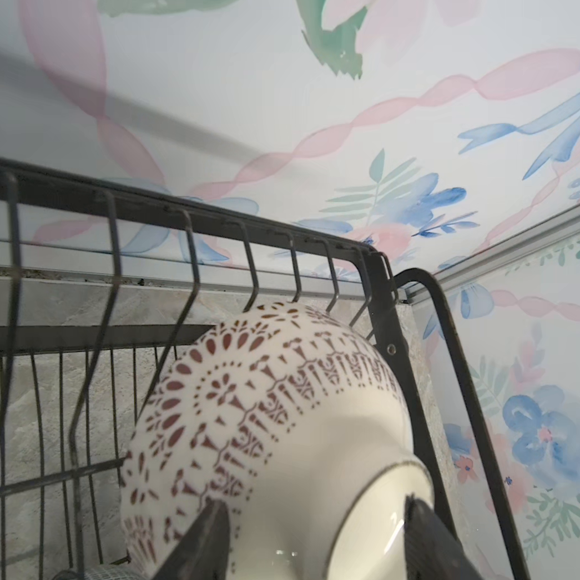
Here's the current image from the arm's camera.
Q: The white lattice bowl near (x=273, y=414) sits on which side of the fingers, left or right? Return JSON.
A: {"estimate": "left"}
Q: Please tell me how far I should go up or down in the end effector's frame to center on the white lattice bowl near (x=273, y=414). (Unit: centimetres) Return JSON. Use signs: + is down.
A: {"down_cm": -1.8}
Q: How far must the end effector move forward until its tips are level with the white lattice bowl near (x=273, y=414)? (Unit: centimetres) Return JSON.
A: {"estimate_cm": 1.4}
